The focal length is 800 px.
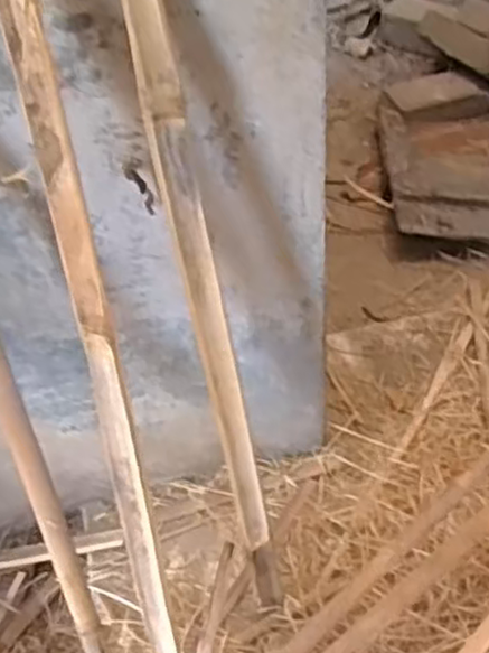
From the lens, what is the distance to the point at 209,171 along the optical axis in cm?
79.0

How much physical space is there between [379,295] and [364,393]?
235 millimetres

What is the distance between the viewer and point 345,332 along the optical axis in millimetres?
1320

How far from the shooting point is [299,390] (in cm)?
104.9

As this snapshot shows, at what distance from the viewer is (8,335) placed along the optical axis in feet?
2.819

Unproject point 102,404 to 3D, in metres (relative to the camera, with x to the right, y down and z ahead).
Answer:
(-0.130, 0.072, 0.724)

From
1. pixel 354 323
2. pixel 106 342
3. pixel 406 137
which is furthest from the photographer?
pixel 406 137

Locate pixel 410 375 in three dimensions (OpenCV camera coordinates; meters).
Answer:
(0.258, 0.077, 1.239)

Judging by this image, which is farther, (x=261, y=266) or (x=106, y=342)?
(x=261, y=266)

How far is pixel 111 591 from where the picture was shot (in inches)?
40.56

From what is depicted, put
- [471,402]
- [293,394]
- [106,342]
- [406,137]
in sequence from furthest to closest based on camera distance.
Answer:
[406,137] > [471,402] > [293,394] > [106,342]

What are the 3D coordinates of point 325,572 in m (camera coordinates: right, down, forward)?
(0.106, 0.322, 1.019)

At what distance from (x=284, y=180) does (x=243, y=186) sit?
0.042 meters

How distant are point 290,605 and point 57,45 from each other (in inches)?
26.79

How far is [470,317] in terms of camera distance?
131.3cm

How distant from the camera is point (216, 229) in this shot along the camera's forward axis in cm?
83.6

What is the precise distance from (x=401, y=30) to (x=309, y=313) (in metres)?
1.197

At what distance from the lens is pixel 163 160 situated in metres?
0.689

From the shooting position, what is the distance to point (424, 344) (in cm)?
128.5

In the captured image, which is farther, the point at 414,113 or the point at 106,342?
the point at 414,113

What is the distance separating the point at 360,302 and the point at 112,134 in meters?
0.737

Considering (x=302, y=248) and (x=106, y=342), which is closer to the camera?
(x=106, y=342)

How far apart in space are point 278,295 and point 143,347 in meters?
0.170
